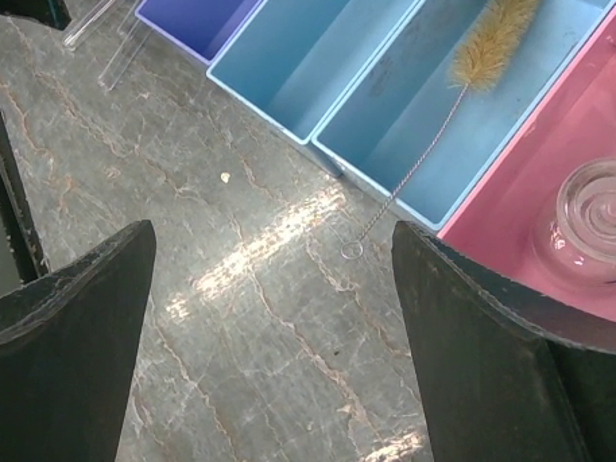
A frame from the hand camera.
Is the pink bin at (x=585, y=119) to be moved right or left in the image to line up with the gripper, which stays still?

Left.

which way sideways does the bristle brush at (x=480, y=58) need to go in the picture to line up with the gripper?

Left.

